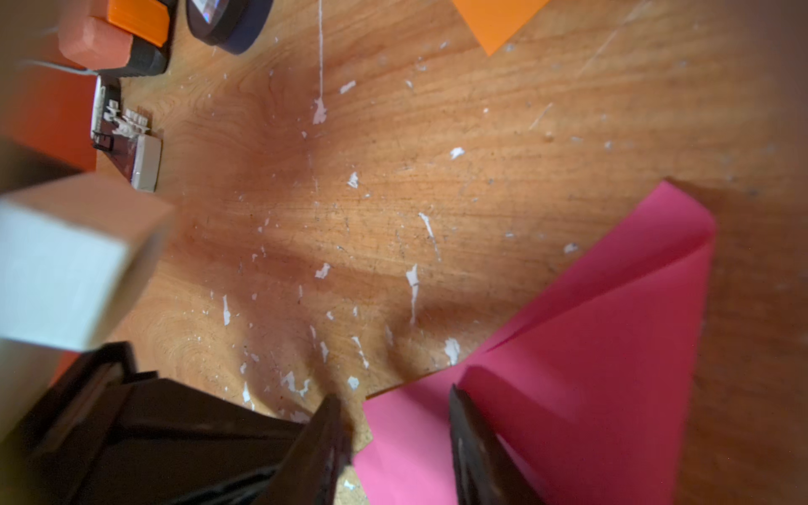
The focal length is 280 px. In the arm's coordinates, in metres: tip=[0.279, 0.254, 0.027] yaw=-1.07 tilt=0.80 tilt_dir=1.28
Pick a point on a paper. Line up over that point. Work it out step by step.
Paper: pixel (576, 381)
Spot straight below the gripper: (416, 396)
Gap right in the image ≈ 0.050 m
Gap up in the image ≈ 0.017 m
Image right, in the arm's axes = (cos(yaw), sin(yaw)) = (cos(-1.07), sin(-1.07)) = (0.480, -0.877)
Image up, in the arm's axes = (-sin(yaw), cos(yaw)) = (0.877, 0.480)
Move = gap right * image right + gap up * image up = 0.050 * (0.480, -0.877) + 0.017 * (0.877, 0.480) = (0.039, -0.036) m
New position = tip + move = (0.279, 0.254) + (0.039, -0.036) = (0.318, 0.218) m
Distance to move = sqrt(0.039^2 + (-0.036)^2) = 0.053 m
Lined up already (within 0.02 m)? 0.053 >= 0.02, so no
